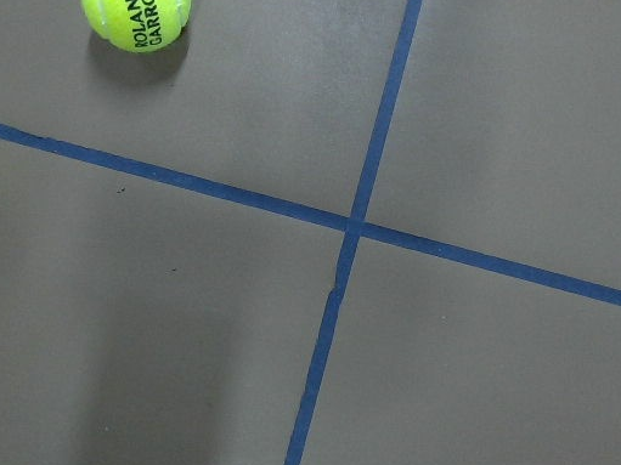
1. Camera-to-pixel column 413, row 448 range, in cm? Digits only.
37.4
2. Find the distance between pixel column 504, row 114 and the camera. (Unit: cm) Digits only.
38.9
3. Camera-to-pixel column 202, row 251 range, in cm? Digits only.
37.5
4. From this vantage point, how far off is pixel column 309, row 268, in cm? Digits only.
37.8
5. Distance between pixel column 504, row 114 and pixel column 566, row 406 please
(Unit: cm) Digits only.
19.8
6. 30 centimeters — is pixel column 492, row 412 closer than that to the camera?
No.
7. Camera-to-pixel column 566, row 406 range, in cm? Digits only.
38.0
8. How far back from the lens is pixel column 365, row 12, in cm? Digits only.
38.9
